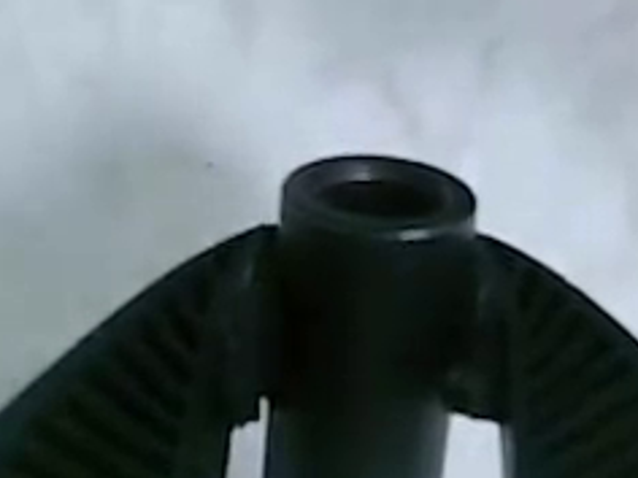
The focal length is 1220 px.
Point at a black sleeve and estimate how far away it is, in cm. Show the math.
Location: (369, 363)
Edges: (266, 348), (458, 360)
Apparent span = √((458 − 266)² + (360 − 348)²) = 192 px
True span ≈ 1.9 cm
Depth = focal length × true span / apparent span = 1220 × 1.9 / 192 = 12.1 cm
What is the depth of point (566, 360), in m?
0.110
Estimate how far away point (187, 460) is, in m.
0.096
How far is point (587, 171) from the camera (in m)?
0.167
